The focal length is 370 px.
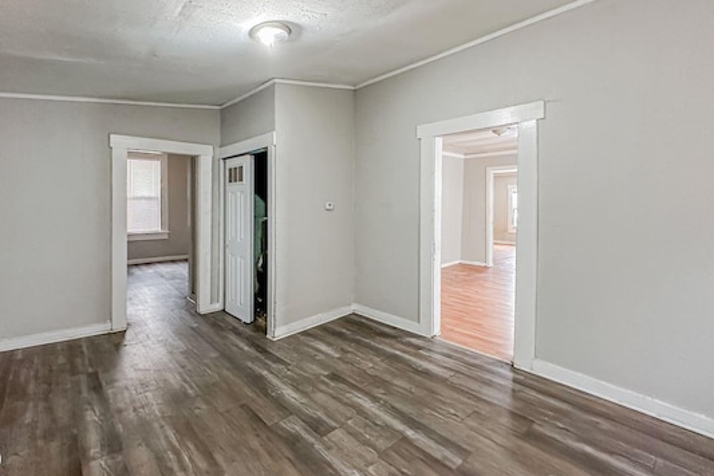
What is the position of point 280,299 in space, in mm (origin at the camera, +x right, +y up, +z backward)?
(-810, -639, -3926)

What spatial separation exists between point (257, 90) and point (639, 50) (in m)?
3.37

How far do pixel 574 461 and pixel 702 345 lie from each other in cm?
107

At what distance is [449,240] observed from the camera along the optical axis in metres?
8.67

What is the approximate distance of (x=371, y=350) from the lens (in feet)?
11.8

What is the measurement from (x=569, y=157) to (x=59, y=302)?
4959mm

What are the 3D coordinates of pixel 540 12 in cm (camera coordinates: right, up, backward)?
(135, 166, -275)

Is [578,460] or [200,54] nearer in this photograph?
[578,460]

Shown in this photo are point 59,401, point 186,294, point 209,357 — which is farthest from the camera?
point 186,294

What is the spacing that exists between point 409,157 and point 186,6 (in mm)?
2405

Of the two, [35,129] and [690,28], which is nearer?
[690,28]

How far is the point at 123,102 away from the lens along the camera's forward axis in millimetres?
4013

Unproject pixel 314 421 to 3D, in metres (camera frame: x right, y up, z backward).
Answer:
(-0.28, -1.18, -2.47)

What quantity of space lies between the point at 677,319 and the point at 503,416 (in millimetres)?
1221

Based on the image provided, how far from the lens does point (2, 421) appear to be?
2.38 metres

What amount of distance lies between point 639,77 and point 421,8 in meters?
1.48

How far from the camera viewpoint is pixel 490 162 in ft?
28.2

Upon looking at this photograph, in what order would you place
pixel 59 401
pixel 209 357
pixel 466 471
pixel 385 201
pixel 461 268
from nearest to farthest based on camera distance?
pixel 466 471, pixel 59 401, pixel 209 357, pixel 385 201, pixel 461 268

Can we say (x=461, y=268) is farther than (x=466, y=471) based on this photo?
Yes

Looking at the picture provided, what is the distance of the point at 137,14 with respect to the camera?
2.28m

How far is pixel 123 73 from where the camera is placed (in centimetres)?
323

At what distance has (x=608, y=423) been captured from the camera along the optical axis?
2484 mm

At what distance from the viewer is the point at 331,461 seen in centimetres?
210
